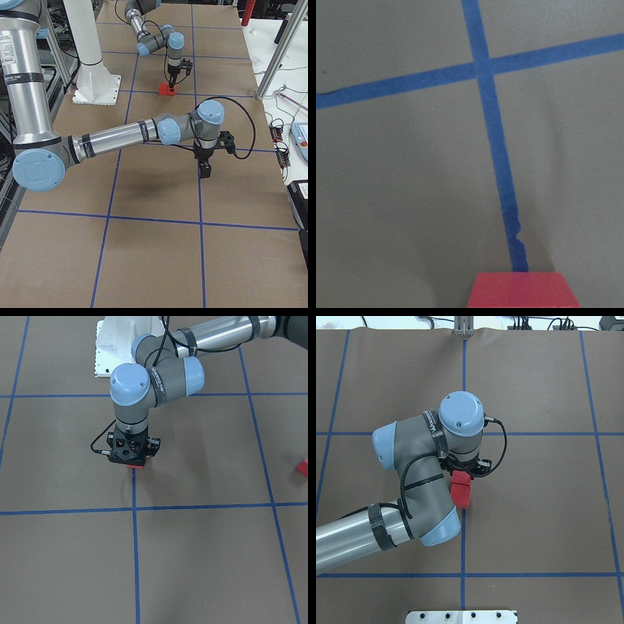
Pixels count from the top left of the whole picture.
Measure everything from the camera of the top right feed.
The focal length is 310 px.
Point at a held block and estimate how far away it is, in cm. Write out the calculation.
Pixel: (524, 295)
Endpoints: (470, 296), (574, 296)
Apparent size = 574 - 470 = 104 px
Real size ≈ 5.0 cm
Depth = focal length × real size / apparent size = 310 × 5.0 / 104 = 14.9 cm
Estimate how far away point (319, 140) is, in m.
0.19
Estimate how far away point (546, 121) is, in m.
0.19
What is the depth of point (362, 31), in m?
0.19
